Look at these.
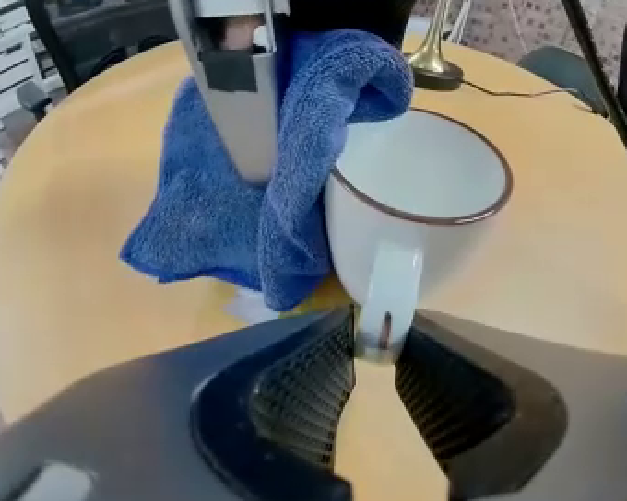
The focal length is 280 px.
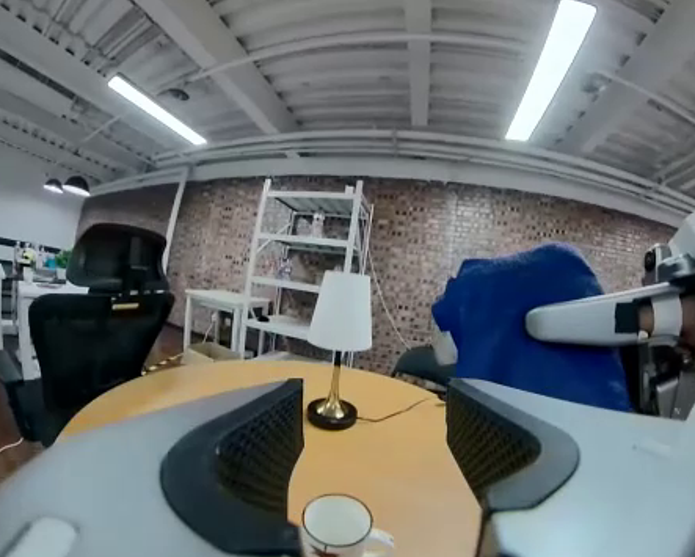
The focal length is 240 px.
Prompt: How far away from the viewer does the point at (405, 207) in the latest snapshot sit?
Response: From where the picture was taken, the point at (405, 207) in the latest snapshot is about 2.436 m away.

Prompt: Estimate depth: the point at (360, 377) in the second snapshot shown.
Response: By my estimate, the point at (360, 377) in the second snapshot shown is 0.873 m from the camera.

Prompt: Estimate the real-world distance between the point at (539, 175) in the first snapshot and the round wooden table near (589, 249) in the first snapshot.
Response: The segment joining the point at (539, 175) in the first snapshot and the round wooden table near (589, 249) in the first snapshot has a length of 0.099 m.

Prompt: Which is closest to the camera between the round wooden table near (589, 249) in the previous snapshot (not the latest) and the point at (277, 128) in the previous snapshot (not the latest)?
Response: Of the round wooden table near (589, 249) in the previous snapshot (not the latest) and the point at (277, 128) in the previous snapshot (not the latest), the one in front from the camera's view is the point at (277, 128) in the previous snapshot (not the latest).

